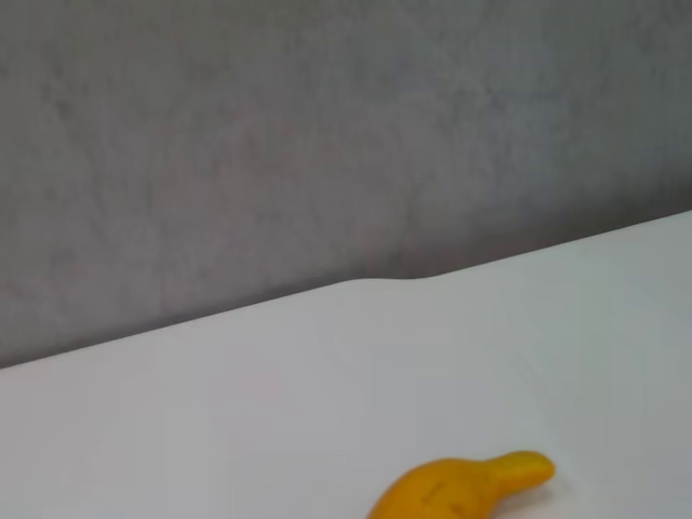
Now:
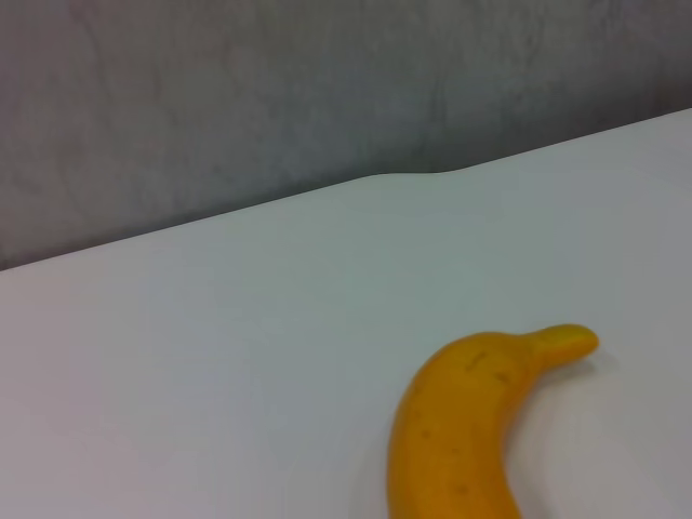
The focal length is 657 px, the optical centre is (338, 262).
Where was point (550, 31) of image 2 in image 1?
[519, 150]
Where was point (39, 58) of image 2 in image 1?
[37, 172]
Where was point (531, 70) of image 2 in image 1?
[502, 185]
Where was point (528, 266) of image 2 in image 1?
[494, 382]
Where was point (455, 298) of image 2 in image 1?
[424, 414]
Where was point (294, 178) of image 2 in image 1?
[277, 282]
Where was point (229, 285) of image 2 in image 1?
[208, 393]
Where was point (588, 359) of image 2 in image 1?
[546, 485]
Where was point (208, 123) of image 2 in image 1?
[195, 231]
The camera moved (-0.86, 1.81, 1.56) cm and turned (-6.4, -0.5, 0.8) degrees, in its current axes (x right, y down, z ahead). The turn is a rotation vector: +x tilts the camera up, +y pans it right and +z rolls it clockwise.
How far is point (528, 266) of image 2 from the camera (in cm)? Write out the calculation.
Same point in image 1: (494, 382)
Lens distortion: small
Without the rotation = (494, 382) rotated by (6.4, 0.5, -0.8) degrees = (499, 305)
Disparity in y = 305 - 266 = 39 px
Pixels from centre = 305 - 262 = 43 px
Depth = (focal length × move down - pixels from centre × move ahead) / disparity = (657 × 1.81 - 43 × 1.56) / 39 = (1189.17 - 67.08) / 39 = 1122.09 / 39 = 28.8 cm
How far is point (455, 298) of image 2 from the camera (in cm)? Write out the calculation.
Same point in image 1: (424, 414)
Lens distortion: small
Without the rotation = (424, 414) rotated by (6.4, 0.5, -0.8) degrees = (430, 337)
Disparity in y = 337 - 298 = 39 px
Pixels from centre = 337 - 262 = 75 px
Depth = (focal length × move down - pixels from centre × move ahead) / disparity = (657 × 1.81 - 75 × 1.56) / 39 = (1189.17 - 117) / 39 = 1072.17 / 39 = 27.5 cm
